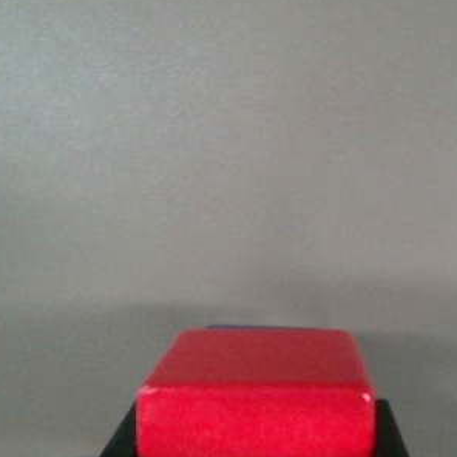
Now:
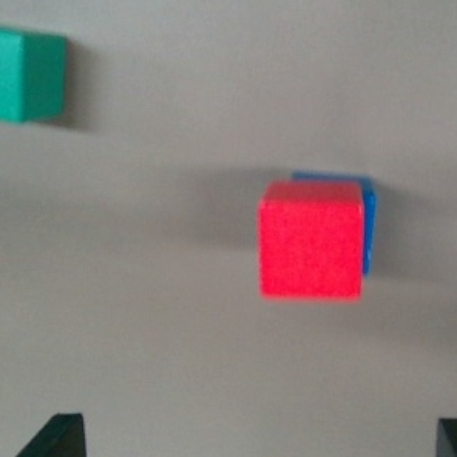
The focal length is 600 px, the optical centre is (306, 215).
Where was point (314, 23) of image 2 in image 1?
[233, 88]
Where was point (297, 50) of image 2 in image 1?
[208, 129]
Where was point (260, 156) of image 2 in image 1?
[154, 301]
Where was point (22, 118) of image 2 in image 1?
out of view
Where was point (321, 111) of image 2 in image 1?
[251, 224]
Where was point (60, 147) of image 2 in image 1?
out of view
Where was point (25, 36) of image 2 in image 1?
out of view
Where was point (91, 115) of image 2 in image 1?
out of view
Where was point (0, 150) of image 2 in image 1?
out of view
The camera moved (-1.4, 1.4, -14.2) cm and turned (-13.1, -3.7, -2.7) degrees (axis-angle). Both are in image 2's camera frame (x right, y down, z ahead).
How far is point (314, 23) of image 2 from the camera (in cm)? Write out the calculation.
Match in image 1: (233, 88)
Lens distortion: small
Corrected for the turn = (233, 88) rotated by (13.1, 3.7, 2.7) degrees = (278, -67)
Shift in y = -67 − 23 = -90 px
Pixels from centre = -67 − 215 = -282 px
Depth = (focal length × move down − pixels from centre × move ahead) ÷ shift = (600 × 1.4 − (-282) × (-14.2)) ÷ (-90) = (840 − 4004.4) ÷ (-90) = -3164.4 ÷ (-90) = 35.2 cm
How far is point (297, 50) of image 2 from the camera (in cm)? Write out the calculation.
Match in image 1: (208, 129)
Lens distortion: small
Corrected for the turn = (208, 129) rotated by (13.1, 3.7, 2.7) degrees = (250, -21)
Shift in y = -21 − 50 = -71 px
Pixels from centre = -21 − 215 = -236 px
Depth = (focal length × move down − pixels from centre × move ahead) ÷ shift = (600 × 1.4 − (-236) × (-14.2)) ÷ (-71) = (840 − 3351.2) ÷ (-71) = -2511.2 ÷ (-71) = 35.4 cm
